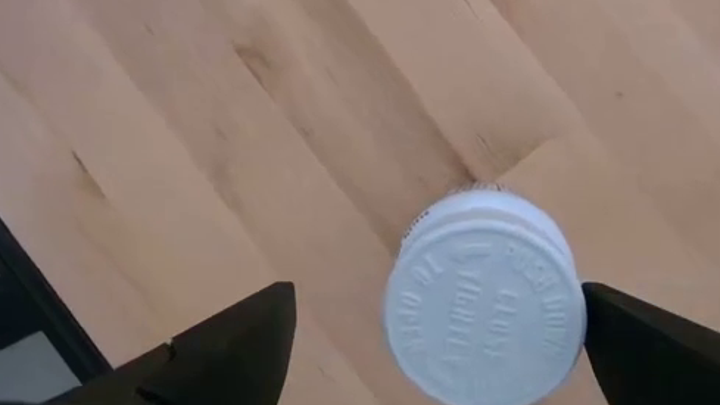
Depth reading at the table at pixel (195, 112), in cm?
21.8cm

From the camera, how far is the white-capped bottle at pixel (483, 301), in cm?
9.5cm

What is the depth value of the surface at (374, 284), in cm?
20.2cm

